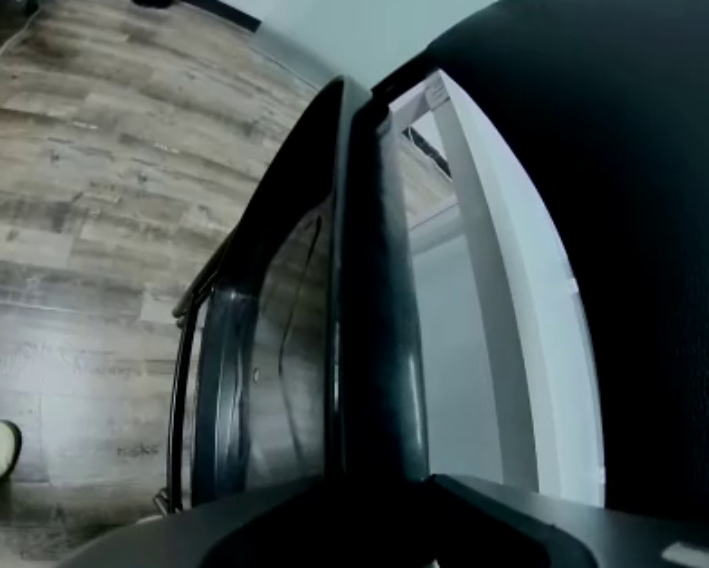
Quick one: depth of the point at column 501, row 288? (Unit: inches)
10.8 inches
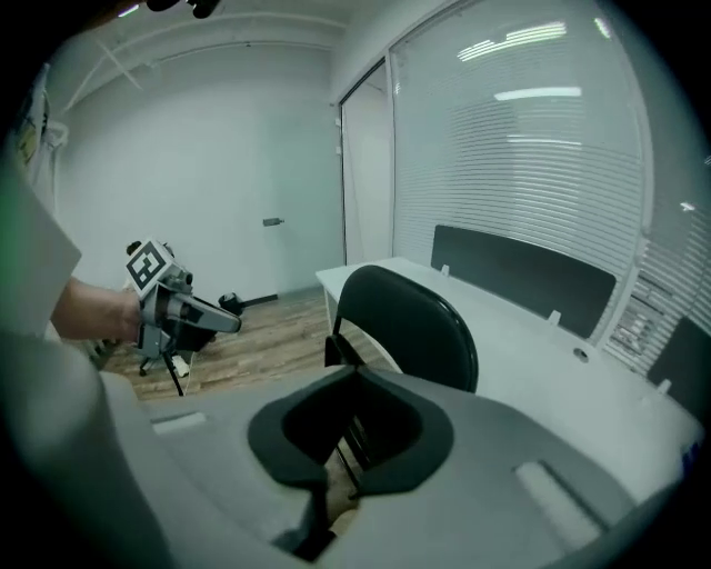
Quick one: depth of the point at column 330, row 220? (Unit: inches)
73.9 inches
